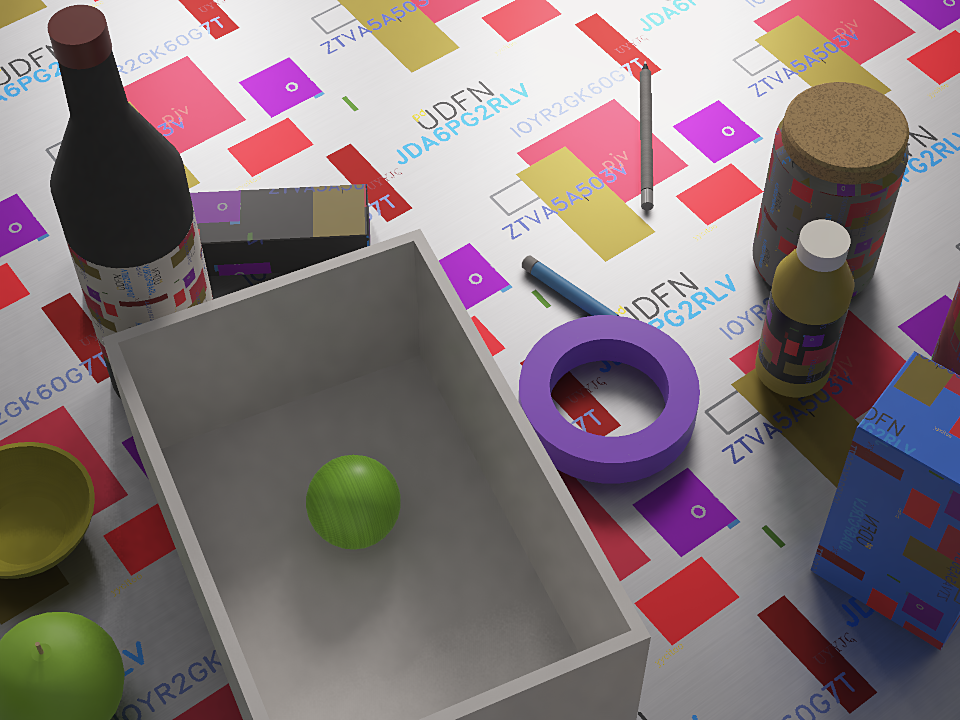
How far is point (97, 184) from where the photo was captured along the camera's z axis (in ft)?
2.975

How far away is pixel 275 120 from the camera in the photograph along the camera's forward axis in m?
1.225

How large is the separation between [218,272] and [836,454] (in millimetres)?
431

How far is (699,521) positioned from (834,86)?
0.952 ft

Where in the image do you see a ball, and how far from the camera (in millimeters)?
(353, 502), 967 millimeters

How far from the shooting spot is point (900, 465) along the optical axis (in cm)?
87.3

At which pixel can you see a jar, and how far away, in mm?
(833, 174), 1018 mm

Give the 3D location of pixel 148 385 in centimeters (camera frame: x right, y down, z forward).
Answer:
(-20.0, 1.5, 99.7)

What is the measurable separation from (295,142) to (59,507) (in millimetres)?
336

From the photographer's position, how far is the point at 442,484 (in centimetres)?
103.5

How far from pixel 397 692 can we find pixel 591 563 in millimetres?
157

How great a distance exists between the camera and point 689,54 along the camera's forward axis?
4.147 feet

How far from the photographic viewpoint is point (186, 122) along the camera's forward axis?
1224mm

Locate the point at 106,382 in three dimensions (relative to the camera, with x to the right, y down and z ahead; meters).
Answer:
(-0.245, 0.015, 1.086)

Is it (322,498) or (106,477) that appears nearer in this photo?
(322,498)

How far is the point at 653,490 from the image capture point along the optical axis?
103.6 centimetres

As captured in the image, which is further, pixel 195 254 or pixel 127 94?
pixel 127 94

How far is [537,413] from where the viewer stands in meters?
1.041

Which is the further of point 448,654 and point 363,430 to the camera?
point 363,430
